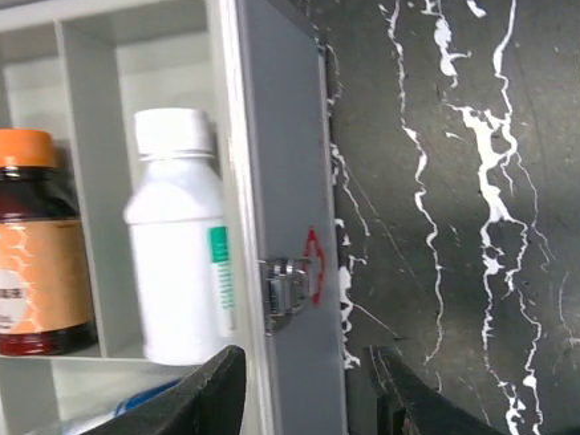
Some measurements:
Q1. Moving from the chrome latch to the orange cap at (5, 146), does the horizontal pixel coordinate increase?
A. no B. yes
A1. A. no

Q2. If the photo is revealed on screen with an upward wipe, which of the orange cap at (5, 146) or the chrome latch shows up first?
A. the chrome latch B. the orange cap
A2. A. the chrome latch

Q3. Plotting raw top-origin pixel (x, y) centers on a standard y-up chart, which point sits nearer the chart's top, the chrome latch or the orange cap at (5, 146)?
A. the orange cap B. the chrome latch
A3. B. the chrome latch

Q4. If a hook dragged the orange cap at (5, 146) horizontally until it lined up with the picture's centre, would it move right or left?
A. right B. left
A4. A. right

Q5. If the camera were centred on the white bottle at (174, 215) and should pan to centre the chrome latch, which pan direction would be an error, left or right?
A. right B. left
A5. B. left

